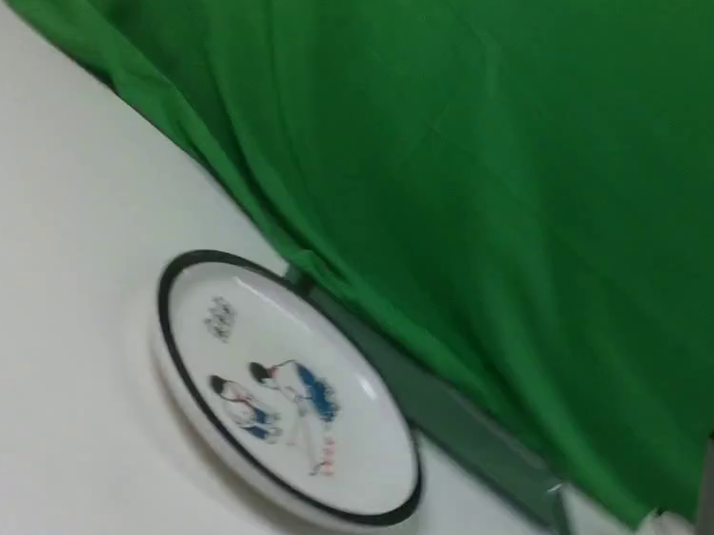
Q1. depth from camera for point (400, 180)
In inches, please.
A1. 25.7in

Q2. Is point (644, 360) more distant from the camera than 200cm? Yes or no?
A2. no

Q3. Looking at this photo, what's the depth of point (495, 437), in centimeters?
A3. 68.8cm

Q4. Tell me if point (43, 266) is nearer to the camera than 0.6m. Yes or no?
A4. yes

